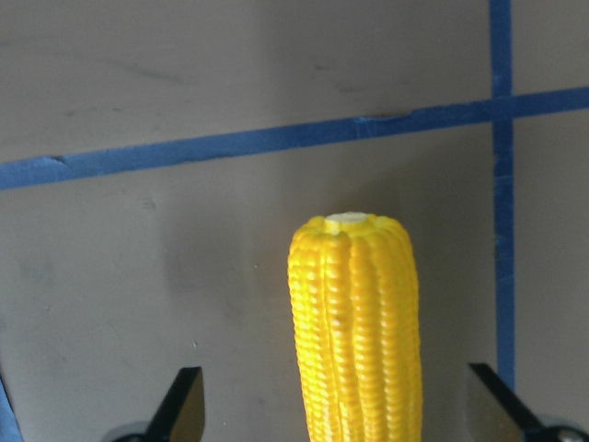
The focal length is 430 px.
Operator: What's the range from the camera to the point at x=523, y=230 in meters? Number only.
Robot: 0.202
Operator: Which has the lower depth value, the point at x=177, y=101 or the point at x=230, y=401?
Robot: point at x=177, y=101
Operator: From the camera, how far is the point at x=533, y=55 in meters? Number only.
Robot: 0.185
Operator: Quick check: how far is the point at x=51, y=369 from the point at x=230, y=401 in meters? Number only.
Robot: 0.082
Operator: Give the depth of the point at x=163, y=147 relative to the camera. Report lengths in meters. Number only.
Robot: 0.175
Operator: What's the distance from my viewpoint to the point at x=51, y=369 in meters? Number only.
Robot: 0.190
